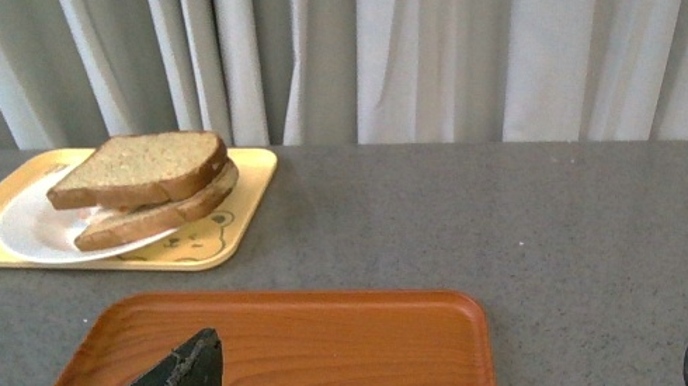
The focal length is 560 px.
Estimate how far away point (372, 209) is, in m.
0.590
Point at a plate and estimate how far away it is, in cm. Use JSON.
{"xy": [37, 232], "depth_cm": 56.4}
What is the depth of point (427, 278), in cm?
49.2
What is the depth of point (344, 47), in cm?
66.0
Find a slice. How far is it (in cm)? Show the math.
Position in the image: (134, 171)
Edges: (65, 176), (223, 164)
Size in the image = √((223 - 65)² + (176 - 164)²) = 158 px
True size ≈ 15.2 cm
Distance from the camera = focal length × true size / size in the image = 560 × 15.2 / 158 = 53.9 cm
